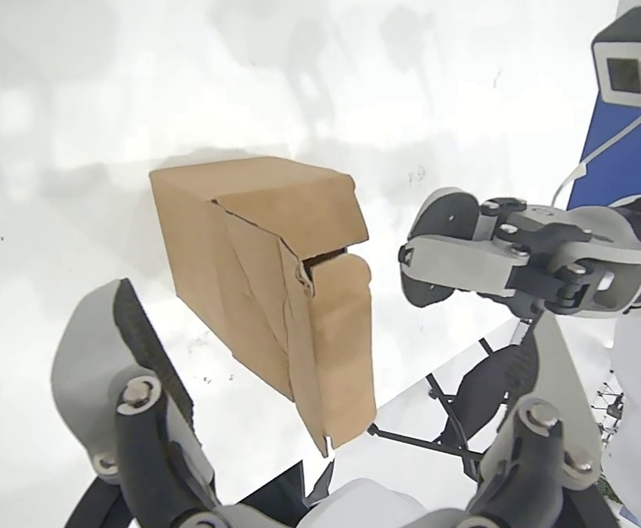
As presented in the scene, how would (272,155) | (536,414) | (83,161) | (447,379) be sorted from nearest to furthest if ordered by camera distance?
1. (536,414)
2. (83,161)
3. (272,155)
4. (447,379)

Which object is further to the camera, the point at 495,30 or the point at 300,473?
the point at 300,473

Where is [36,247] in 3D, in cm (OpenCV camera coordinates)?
(-14.4, -0.8, 19.2)

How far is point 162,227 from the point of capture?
0.22 meters

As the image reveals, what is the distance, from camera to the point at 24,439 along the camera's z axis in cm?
21.4

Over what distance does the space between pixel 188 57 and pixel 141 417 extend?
0.647 ft

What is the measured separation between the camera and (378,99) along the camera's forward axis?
0.983 ft

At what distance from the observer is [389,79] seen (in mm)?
300

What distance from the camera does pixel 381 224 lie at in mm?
351

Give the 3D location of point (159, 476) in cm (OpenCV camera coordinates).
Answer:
(-3.0, 3.9, 6.6)

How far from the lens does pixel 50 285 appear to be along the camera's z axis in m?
0.20

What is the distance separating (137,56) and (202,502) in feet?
0.68

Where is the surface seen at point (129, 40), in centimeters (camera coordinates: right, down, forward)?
(-9.3, -10.9, 18.9)

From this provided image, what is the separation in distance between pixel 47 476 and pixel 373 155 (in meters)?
0.33

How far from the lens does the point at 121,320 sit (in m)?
0.09

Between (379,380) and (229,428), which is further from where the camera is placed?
(379,380)

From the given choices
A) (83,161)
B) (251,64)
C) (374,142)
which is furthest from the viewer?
(374,142)

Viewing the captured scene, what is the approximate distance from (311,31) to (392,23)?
0.245 ft

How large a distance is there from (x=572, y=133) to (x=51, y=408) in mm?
676

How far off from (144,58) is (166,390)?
0.594 feet

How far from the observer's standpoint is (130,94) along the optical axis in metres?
0.20

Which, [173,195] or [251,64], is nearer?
[173,195]

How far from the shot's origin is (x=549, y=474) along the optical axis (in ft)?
0.22
